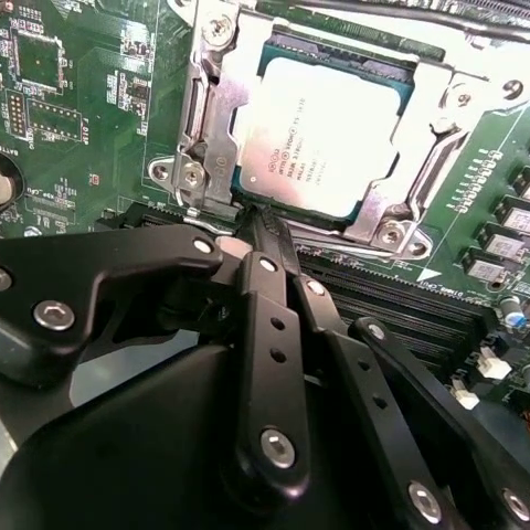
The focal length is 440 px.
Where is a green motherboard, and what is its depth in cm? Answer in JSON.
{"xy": [66, 87], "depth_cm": 14.6}
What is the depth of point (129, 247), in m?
0.10
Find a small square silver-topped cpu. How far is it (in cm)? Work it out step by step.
Location: (321, 122)
Endpoints: (247, 120), (393, 159)
Apparent span = √((393 - 247)² + (159 - 120)²) = 151 px
Actual span ≈ 4.6 cm
Depth = focal length × actual span / apparent span = 440 × 4.6 / 151 = 13.4 cm
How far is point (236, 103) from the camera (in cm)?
13.1
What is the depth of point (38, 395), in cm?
7.0
